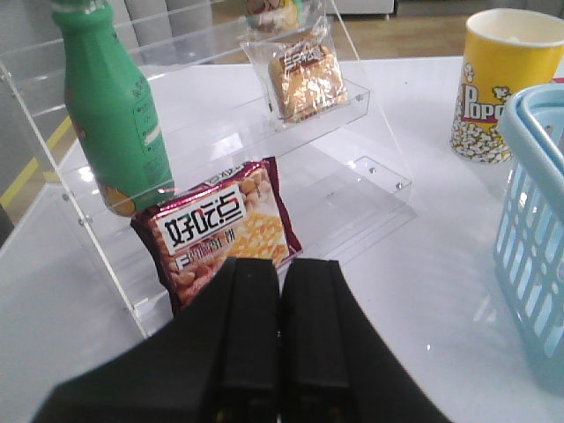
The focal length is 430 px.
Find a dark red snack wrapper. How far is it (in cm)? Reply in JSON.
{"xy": [233, 215], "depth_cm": 39.1}
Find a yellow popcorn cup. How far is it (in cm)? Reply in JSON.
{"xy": [514, 48], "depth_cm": 48.3}
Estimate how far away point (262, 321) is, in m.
0.088
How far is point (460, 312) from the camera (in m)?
0.421
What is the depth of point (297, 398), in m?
0.072
